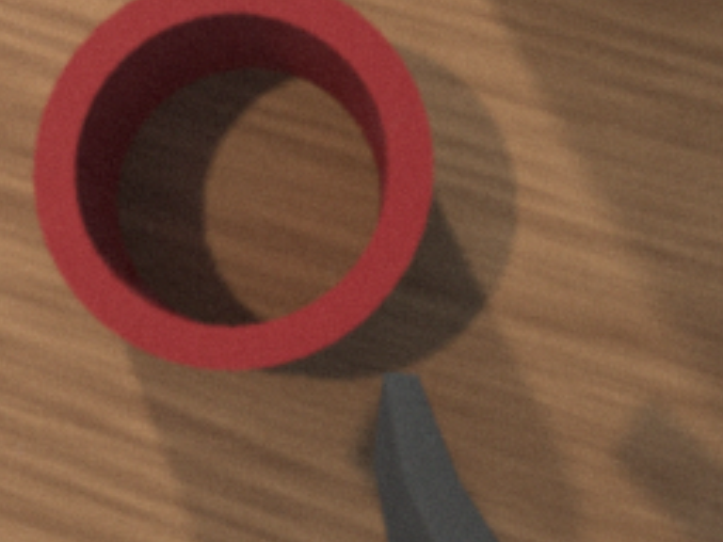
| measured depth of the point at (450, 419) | 28.0 cm |
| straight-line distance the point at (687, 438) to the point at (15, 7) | 22.8 cm |
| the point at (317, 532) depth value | 27.7 cm |
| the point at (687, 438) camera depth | 28.2 cm |
